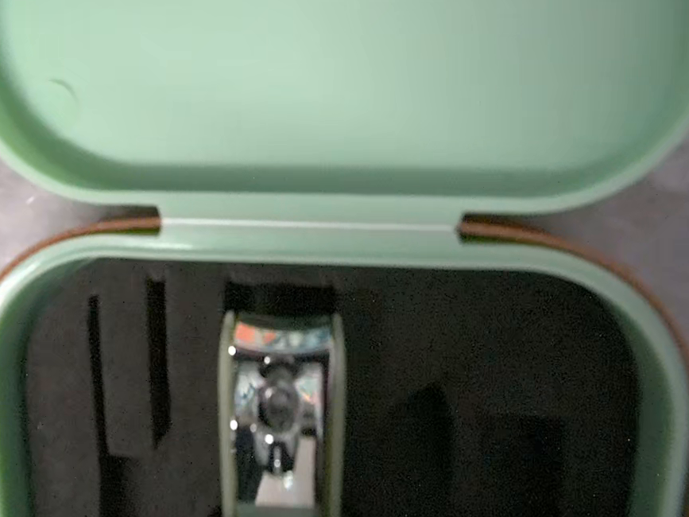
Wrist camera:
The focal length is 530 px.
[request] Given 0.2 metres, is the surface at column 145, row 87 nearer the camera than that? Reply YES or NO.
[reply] YES.
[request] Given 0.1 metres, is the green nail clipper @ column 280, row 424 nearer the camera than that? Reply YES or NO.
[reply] YES.
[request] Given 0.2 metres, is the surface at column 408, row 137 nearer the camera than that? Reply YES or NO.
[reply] YES.
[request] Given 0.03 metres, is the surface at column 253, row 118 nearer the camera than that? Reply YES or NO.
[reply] NO.
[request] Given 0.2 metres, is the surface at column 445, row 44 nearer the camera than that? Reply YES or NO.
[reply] YES.
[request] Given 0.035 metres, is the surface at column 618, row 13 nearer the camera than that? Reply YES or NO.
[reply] NO.
